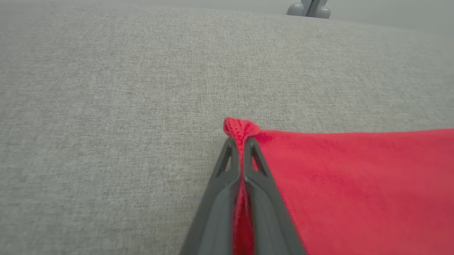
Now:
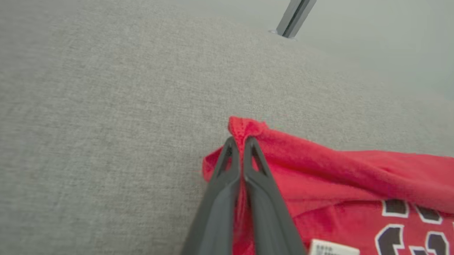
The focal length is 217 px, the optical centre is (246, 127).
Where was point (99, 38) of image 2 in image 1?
[51, 112]
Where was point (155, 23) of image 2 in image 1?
[134, 56]
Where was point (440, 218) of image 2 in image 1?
out of view
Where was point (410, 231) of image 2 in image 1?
out of view
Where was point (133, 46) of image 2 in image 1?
[101, 112]
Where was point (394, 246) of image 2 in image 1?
out of view
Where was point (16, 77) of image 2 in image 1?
out of view
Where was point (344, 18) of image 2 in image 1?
out of view
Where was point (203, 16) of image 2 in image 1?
[203, 23]
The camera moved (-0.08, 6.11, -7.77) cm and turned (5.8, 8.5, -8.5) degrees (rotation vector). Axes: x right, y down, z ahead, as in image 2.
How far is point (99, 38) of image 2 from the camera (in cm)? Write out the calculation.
In image 1: (51, 112)
Lens distortion: too large to triangulate
Depth by eye ≈ 18.1 cm
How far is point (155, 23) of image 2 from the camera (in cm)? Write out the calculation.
In image 1: (134, 56)
Lens distortion: small
Corrected for the turn = (134, 56) rotated by (-5.8, -8.5, 8.5) degrees = (106, 56)
Shift in x = 106 - 155 = -49 px
Pixels from centre = 106 - 246 = -140 px
Depth = (focal length * move right - pixels from centre * move ahead) / shift = (217 * (-0.08) - (-140) * (-7.77)) / (-49) = (-17.36 - 1087.8) / (-49) = -1105.16 / (-49) = 22.6 cm
